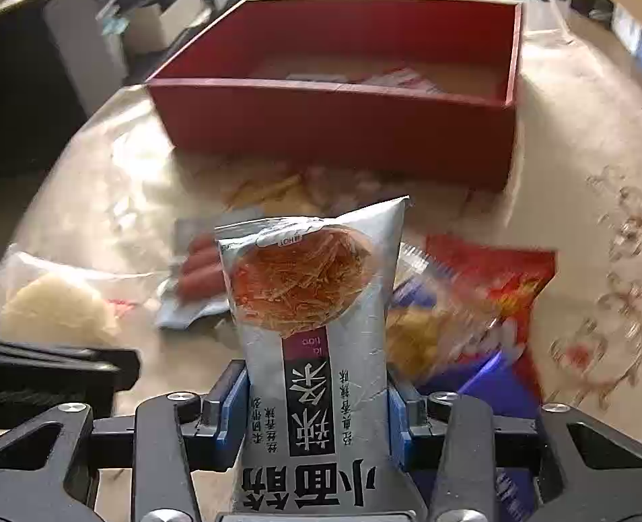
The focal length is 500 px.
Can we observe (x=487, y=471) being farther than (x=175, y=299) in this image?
No

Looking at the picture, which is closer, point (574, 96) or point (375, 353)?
point (375, 353)

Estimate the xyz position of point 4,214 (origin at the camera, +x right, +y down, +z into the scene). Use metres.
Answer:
(-0.606, -0.089, 0.822)

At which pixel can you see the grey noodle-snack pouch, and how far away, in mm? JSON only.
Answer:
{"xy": [312, 316], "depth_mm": 128}

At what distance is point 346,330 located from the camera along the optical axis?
4.93 inches

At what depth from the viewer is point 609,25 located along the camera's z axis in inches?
31.42

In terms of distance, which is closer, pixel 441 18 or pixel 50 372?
pixel 50 372

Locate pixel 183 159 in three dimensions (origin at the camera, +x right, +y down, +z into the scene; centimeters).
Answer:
(-11.2, -8.2, 39.3)

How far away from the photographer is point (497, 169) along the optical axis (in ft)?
1.00

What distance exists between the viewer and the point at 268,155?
1.221ft

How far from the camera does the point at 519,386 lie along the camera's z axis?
0.697ft

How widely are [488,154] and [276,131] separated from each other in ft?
0.49

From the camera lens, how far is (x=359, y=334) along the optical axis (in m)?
0.12

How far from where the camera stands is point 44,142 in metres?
0.66

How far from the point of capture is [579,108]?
0.37 metres

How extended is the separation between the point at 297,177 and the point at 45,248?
0.21 meters

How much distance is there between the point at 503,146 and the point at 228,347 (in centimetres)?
20.3

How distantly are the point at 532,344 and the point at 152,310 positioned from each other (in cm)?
22.3
